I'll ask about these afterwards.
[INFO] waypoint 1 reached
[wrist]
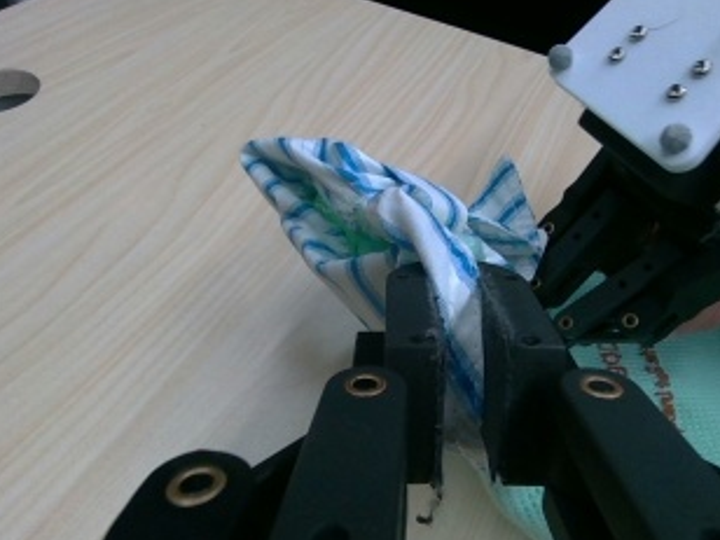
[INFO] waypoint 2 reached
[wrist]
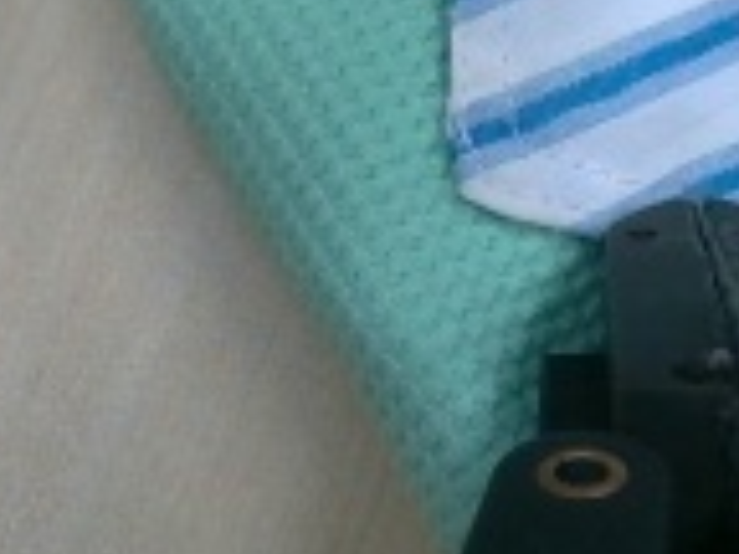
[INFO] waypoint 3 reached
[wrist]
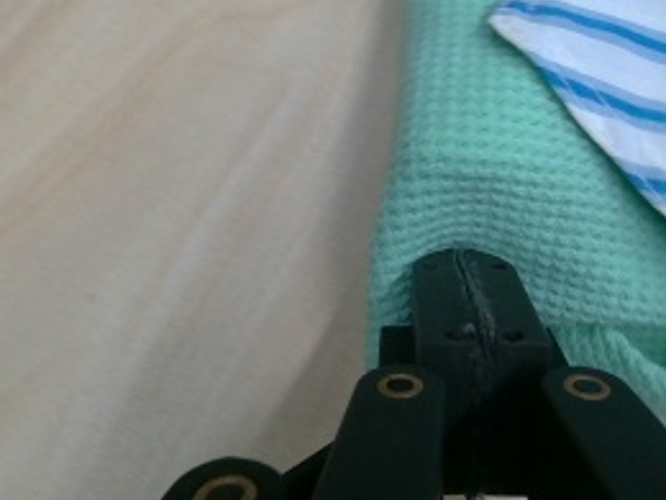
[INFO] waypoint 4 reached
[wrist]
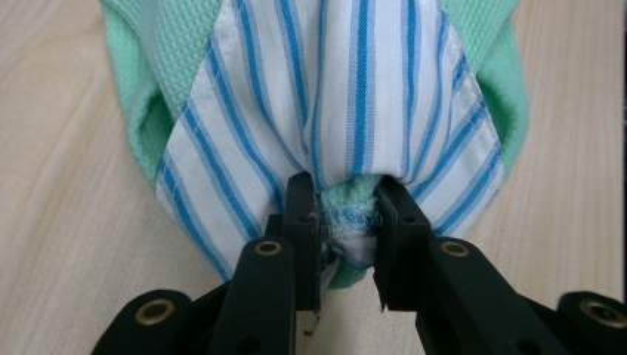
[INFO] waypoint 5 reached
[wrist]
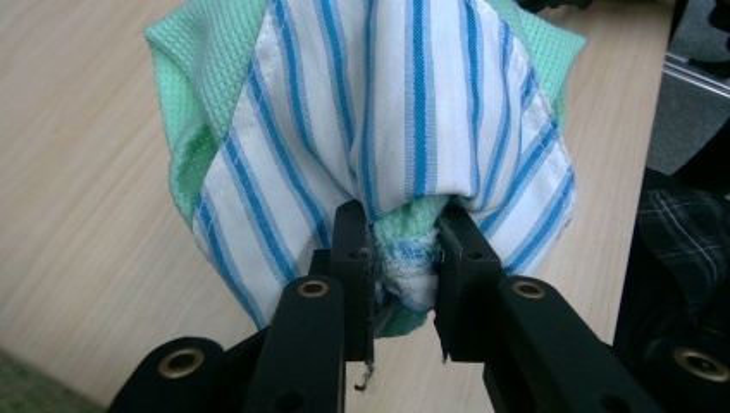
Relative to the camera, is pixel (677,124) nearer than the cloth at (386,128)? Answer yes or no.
No
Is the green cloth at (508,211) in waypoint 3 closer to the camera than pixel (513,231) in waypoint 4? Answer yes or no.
Yes
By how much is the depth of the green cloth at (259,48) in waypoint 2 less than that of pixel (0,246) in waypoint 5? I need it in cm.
14.3 cm
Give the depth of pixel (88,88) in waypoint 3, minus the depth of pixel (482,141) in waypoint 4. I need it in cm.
3.6 cm
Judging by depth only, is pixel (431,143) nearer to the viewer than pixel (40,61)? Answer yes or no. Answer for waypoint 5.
Yes
